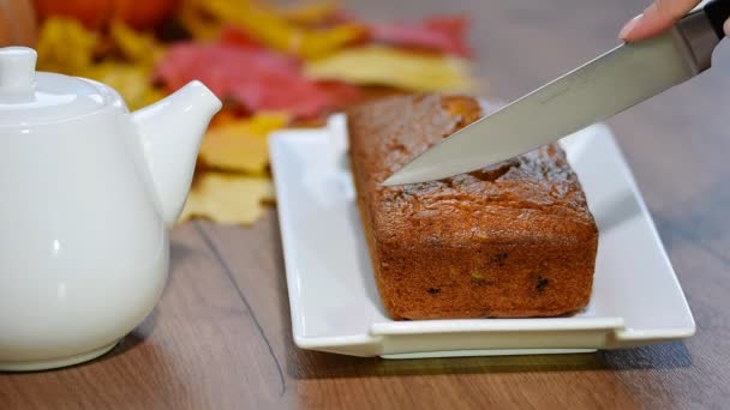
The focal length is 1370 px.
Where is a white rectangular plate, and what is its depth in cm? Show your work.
Location: (357, 302)
Endpoints: (285, 245), (677, 284)
Apparent span = sqrt((677 - 285)**2 + (284 - 245)**2) = 394 px
Physical span ~ 17.1 cm
Depth = focal length * physical span / apparent span = 1370 * 17.1 / 394 = 59.5 cm
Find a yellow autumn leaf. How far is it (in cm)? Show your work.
Location: (394, 70)
Endpoints: (307, 64), (476, 82)
Apparent span = sqrt((476 - 307)**2 + (82 - 64)**2) = 170 px
Physical span ~ 10.1 cm
Depth = focal length * physical span / apparent span = 1370 * 10.1 / 170 = 81.4 cm
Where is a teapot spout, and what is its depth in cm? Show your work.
Location: (174, 142)
Endpoints: (167, 224), (189, 83)
Apparent span = sqrt((189 - 167)**2 + (224 - 83)**2) = 143 px
Physical span ~ 5.8 cm
Depth = focal length * physical span / apparent span = 1370 * 5.8 / 143 = 55.6 cm
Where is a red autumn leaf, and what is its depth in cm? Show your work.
Location: (252, 79)
Endpoints: (163, 58), (353, 98)
Apparent span = sqrt((353 - 163)**2 + (98 - 58)**2) = 194 px
Physical span ~ 11.1 cm
Depth = focal length * physical span / apparent span = 1370 * 11.1 / 194 = 78.4 cm
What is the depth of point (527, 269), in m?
0.56
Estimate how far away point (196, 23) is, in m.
0.85
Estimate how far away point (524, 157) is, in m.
0.60
